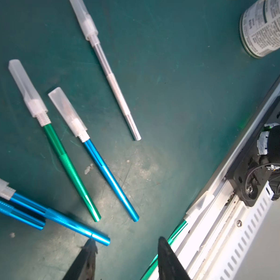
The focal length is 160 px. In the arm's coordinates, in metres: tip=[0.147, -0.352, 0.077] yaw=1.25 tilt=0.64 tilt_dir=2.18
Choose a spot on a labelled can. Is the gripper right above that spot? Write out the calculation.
Labelled can: at (279, 26)
Going straight down, the gripper lands at: (100, 205)
Gap right in the image ≈ 0.222 m
Gap up in the image ≈ 0.203 m
Image right, in the arm's axes = (cos(yaw), sin(yaw)) = (cos(1.25), sin(1.25)) = (0.315, 0.949)
Image up, in the arm's axes = (-sin(yaw), cos(yaw)) = (-0.949, 0.315)
Move = gap right × image right + gap up × image up = 0.222 × (0.315, 0.949) + 0.203 × (-0.949, 0.315) = (-0.123, 0.275) m
Goal = tip + move = (0.147, -0.352) + (-0.123, 0.275) = (0.024, -0.077) m
Distance to move = √((-0.123)² + 0.275²) = 0.301 m
Lined up (within 0.02 m)? 0.301 ≥ 0.02, so no
